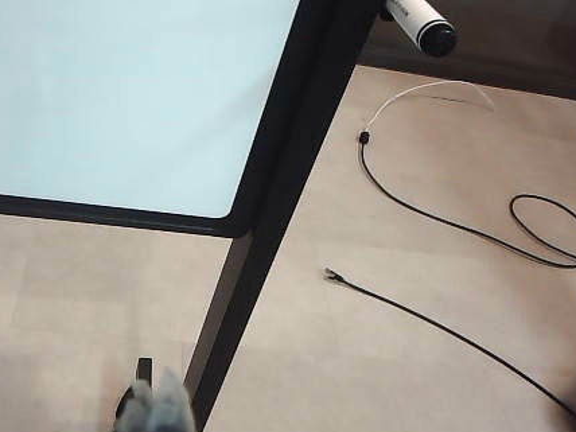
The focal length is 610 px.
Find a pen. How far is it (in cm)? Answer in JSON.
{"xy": [419, 16], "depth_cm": 27.4}
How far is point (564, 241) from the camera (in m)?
1.647
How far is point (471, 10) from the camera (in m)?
2.210
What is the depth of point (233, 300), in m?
0.453
